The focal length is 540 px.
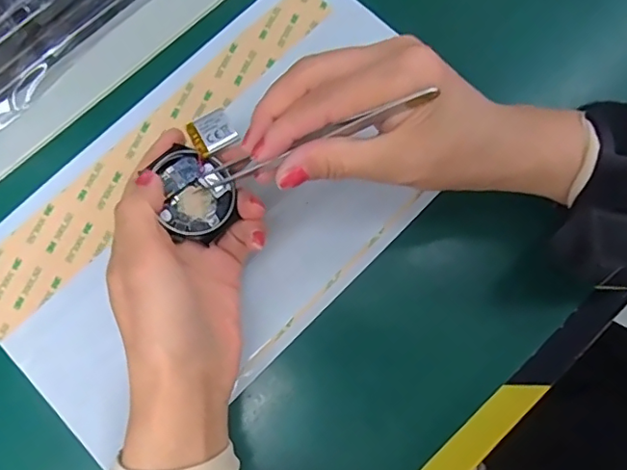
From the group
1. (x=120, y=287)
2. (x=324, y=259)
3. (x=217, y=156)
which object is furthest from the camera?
(x=324, y=259)

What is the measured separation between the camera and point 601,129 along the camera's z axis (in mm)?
259

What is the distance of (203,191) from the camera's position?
280 millimetres

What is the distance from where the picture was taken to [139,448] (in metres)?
0.222

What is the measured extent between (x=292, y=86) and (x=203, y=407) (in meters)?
0.148

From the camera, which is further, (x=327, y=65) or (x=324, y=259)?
(x=324, y=259)

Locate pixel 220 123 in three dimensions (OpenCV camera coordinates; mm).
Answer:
(-48, -57, 275)

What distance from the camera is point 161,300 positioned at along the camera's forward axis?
0.219 meters

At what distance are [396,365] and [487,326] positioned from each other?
6.1 centimetres

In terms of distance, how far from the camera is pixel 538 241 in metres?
0.301

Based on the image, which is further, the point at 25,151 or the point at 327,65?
the point at 25,151

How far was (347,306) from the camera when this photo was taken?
1.140ft

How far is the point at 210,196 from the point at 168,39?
0.132m

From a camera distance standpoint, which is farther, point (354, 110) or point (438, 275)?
point (438, 275)

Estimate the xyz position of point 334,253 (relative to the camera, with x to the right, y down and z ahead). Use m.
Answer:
(0.012, 0.011, 0.319)

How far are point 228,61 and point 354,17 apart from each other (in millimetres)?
85

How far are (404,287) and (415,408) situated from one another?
0.075m

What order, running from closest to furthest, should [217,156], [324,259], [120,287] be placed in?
[120,287] → [217,156] → [324,259]

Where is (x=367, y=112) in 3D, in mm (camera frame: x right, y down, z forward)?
(23, -52, 229)

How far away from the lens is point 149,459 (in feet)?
0.719

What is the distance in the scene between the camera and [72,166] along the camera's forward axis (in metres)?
0.321

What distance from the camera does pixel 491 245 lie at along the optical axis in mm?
316

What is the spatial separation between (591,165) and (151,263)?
0.676 ft
